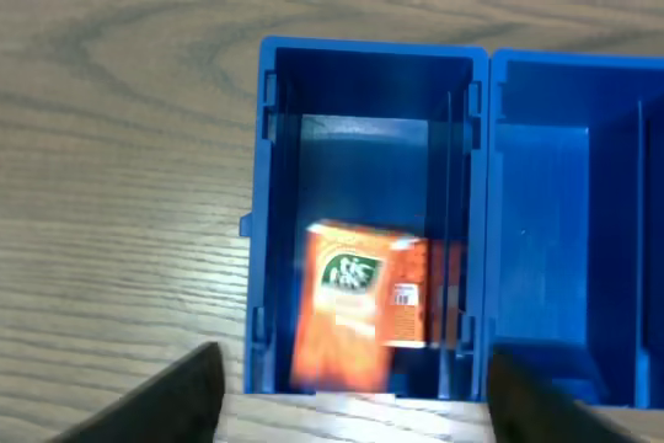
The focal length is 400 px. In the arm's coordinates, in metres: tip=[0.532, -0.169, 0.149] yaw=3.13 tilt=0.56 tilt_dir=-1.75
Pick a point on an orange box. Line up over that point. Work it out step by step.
Orange box: pixel (358, 313)
Where the gripper would land: (338, 310)
Offset right in the image ≈ 0.011 m
Offset up in the image ≈ -0.002 m
Image right, in the arm's axes = (cos(yaw), sin(yaw)) = (cos(3.13), sin(3.13)) = (-1.000, 0.012)
Image up, in the arm's axes = (-sin(yaw), cos(yaw)) = (-0.012, -1.000)
Move = offset right × image right + offset up × image up = 0.011 × (-1.000, 0.012) + (-0.002) × (-0.012, -1.000) = (-0.011, 0.002) m
Target = tip + move = (0.532, -0.169) + (-0.011, 0.002) = (0.521, -0.167) m
Distance to move = √((-0.011)² + 0.002²) = 0.011 m
Lined up already (within 0.02 m)? 0.011 < 0.02, so yes
